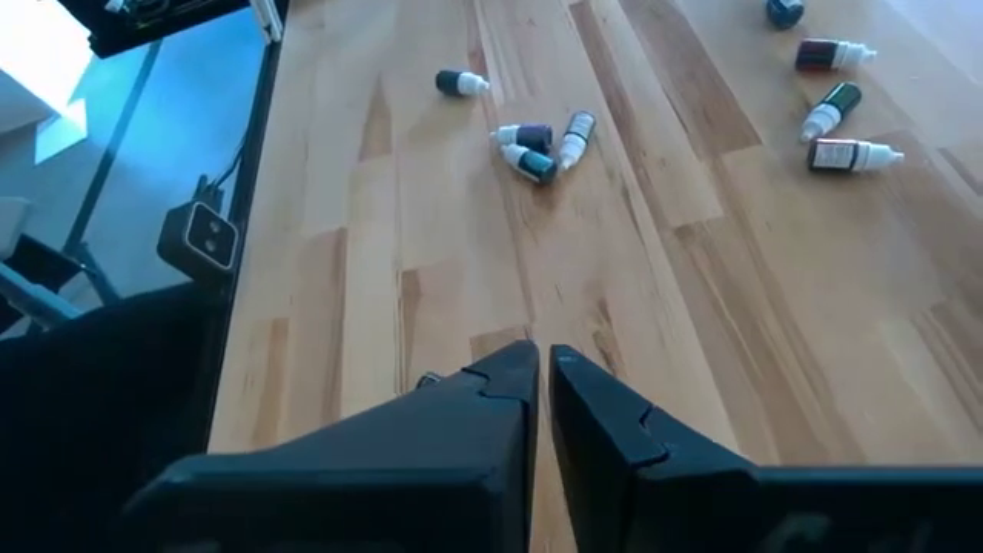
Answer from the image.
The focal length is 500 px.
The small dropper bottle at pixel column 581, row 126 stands 0.7 inches high.
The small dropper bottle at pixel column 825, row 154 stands 0.8 inches high.
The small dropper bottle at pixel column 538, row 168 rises 0.6 inches from the work surface.
